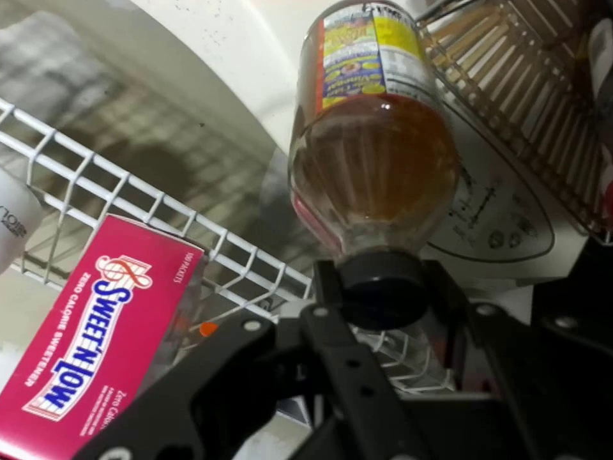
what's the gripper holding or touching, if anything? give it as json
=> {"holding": "clear bottle of brown liquid with a black cap"}
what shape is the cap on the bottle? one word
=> round
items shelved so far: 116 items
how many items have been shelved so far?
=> 116 items
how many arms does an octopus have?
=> eight arms
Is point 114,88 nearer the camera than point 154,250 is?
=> No.
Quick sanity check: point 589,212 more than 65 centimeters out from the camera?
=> No.
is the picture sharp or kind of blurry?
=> it's a bit soft and grainy, but the big letters are still readable.
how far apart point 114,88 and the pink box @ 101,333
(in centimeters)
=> 53.9 centimeters.
